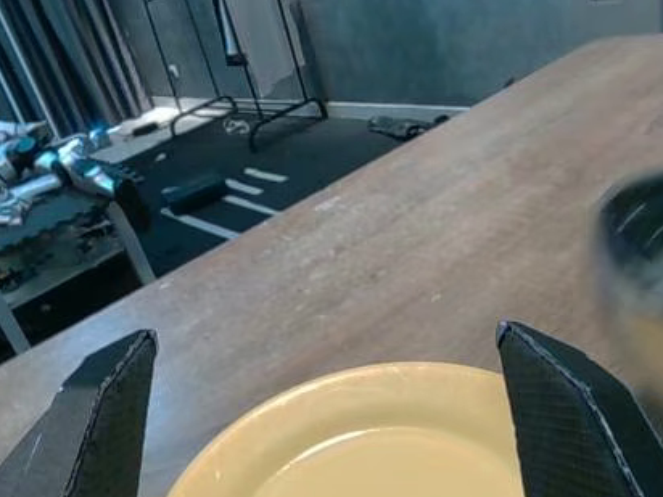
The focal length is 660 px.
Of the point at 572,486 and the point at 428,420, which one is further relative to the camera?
the point at 428,420

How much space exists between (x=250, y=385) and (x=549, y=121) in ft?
1.481

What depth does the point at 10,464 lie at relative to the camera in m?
0.073

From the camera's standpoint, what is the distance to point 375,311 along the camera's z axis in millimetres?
455

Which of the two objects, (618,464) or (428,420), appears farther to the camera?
(428,420)

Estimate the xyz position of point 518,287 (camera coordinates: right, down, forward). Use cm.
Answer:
(11.9, 2.5, 43.7)

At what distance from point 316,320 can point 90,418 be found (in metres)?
0.388

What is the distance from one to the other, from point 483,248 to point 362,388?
185 millimetres

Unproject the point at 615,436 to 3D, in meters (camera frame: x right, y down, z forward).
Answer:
(0.032, 0.022, 0.079)

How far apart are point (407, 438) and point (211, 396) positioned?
0.471 ft

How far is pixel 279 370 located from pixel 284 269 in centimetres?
14.3

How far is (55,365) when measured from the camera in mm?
500

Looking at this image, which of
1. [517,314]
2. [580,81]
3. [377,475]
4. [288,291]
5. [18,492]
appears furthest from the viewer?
[580,81]

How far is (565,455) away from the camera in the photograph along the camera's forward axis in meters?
0.089

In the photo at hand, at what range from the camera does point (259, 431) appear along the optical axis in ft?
1.125

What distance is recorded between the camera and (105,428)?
8.0 cm

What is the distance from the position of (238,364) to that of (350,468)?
143 millimetres

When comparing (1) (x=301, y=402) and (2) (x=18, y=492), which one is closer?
(2) (x=18, y=492)

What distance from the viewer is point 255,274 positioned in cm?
55.6

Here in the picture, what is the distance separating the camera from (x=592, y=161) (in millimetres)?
584

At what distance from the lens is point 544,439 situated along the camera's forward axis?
9.7 cm

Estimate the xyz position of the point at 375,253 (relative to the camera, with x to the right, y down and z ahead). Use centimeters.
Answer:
(3.3, 0.4, 53.3)

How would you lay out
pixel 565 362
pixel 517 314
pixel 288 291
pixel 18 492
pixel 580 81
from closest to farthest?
pixel 18 492 < pixel 565 362 < pixel 517 314 < pixel 288 291 < pixel 580 81
